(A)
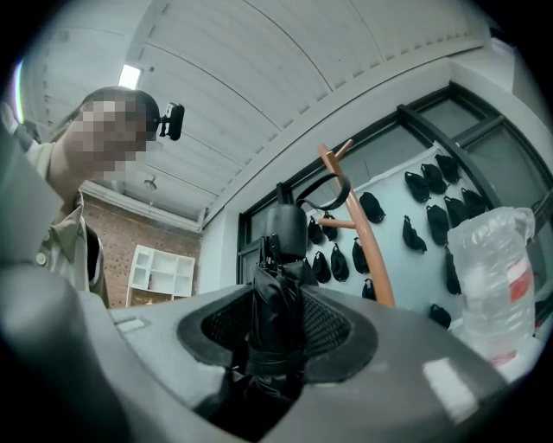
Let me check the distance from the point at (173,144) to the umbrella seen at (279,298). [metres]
roughly 2.02 metres
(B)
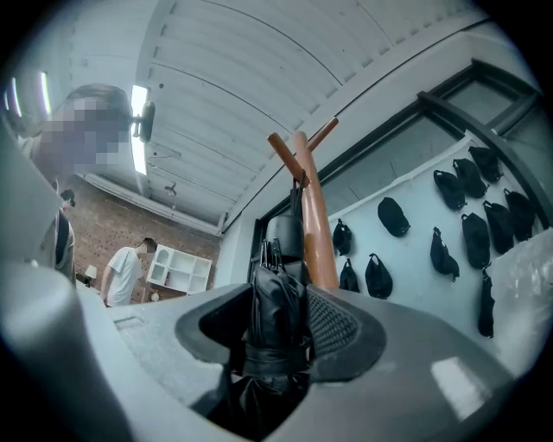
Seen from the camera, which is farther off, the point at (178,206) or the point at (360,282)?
the point at (178,206)
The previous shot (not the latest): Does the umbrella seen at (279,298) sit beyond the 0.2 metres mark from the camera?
no
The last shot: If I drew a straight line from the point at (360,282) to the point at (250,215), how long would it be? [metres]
roughly 1.82 metres
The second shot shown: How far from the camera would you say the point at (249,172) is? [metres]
roughly 1.77 metres
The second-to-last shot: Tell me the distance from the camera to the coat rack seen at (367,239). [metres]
roughly 0.23 metres
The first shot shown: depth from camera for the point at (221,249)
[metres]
roughly 1.77 metres
